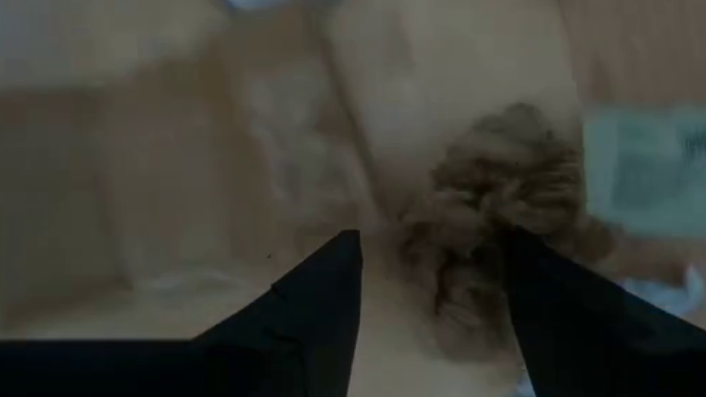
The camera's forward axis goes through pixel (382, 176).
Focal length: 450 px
Input: Please determine the vector pointing from the gripper's fingertips to the white printed wrapper, with components in cm along the camera axes (x right, y down, z forward).
Output: (7.3, -1.9, 0.8)
Input: in camera coordinates (x right, y down, z forward), what is the position of the crumpled brown paper wad? use cm.
Output: (2.9, 1.3, 11.9)
